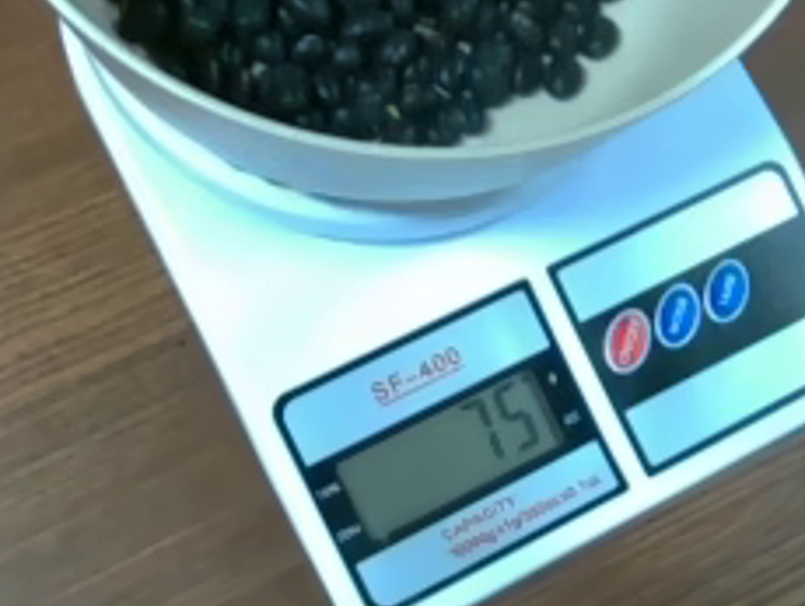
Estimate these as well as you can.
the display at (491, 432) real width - 2.0 centimetres
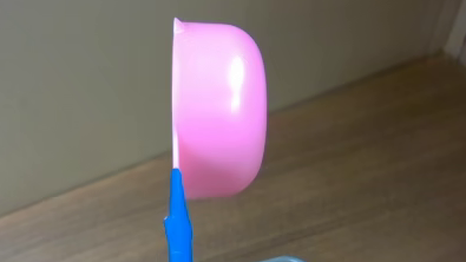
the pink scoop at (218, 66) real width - 3.4 centimetres
